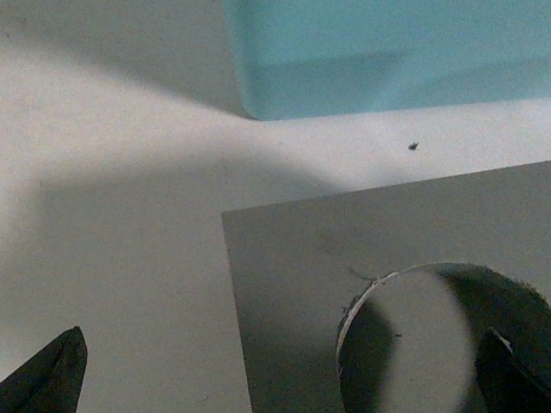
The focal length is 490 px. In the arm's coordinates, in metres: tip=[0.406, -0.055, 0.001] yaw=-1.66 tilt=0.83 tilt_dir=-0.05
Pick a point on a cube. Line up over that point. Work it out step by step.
Cube: pixel (313, 250)
Where the gripper would land: (268, 336)
Offset right in the image ≈ 0.010 m
Offset up in the image ≈ 0.019 m
Image right, in the arm's axes = (cos(yaw), sin(yaw)) = (cos(-1.66), sin(-1.66)) = (-0.089, -0.996)
Image up, in the arm's axes = (-sin(yaw), cos(yaw)) = (0.996, -0.089)
Move = offset right × image right + offset up × image up = 0.010 × (-0.089, -0.996) + 0.019 × (0.996, -0.089) = (0.018, -0.012) m
Goal = tip + move = (0.406, -0.055) + (0.018, -0.012) = (0.424, -0.067) m
Distance to move = √(0.018² + (-0.012)²) = 0.022 m
Lined up to begin with (within 0.02 m)? 0.022 ≥ 0.02, so no
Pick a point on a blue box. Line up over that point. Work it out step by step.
Blue box: pixel (409, 7)
Where the gripper would land: (268, 336)
Offset right in the image ≈ 0.039 m
Offset up in the image ≈ 0.086 m
Image right, in the arm's axes = (cos(yaw), sin(yaw)) = (cos(-1.66), sin(-1.66)) = (-0.089, -0.996)
Image up, in the arm's axes = (-sin(yaw), cos(yaw)) = (0.996, -0.089)
Move = offset right × image right + offset up × image up = 0.039 × (-0.089, -0.996) + 0.086 × (0.996, -0.089) = (0.082, -0.046) m
Goal = tip + move = (0.406, -0.055) + (0.082, -0.046) = (0.488, -0.101) m
Distance to move = √(0.082² + (-0.046)²) = 0.094 m
Lined up to begin with (within 0.02 m)? 0.094 ≥ 0.02, so no
